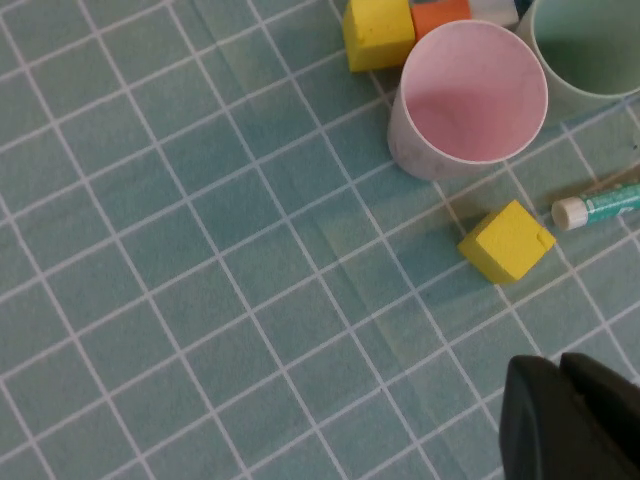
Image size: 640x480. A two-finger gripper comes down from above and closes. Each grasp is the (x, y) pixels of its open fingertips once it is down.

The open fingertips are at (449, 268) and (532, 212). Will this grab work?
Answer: Yes

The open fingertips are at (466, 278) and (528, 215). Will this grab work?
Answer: Yes

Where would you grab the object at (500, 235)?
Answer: [[459, 299], [539, 198]]

